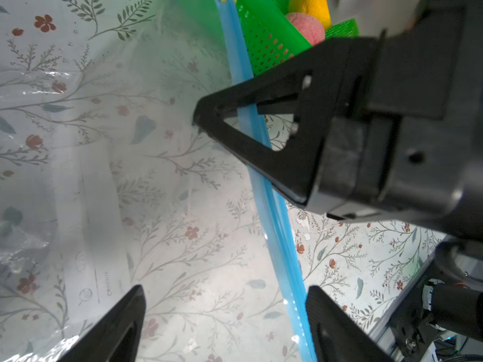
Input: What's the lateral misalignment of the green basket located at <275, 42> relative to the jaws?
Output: The lateral offset of the green basket located at <275, 42> from the gripper fingertips is 1.7 inches right.
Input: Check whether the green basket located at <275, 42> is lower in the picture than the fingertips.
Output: No.
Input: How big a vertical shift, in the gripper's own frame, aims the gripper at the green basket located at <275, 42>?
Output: In the end effector frame, the vertical misalignment between the approach axis and the green basket located at <275, 42> is 4.4 inches up.
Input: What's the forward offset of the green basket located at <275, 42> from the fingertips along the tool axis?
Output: The approach-axis offset between the TCP and the green basket located at <275, 42> is 6.4 inches.
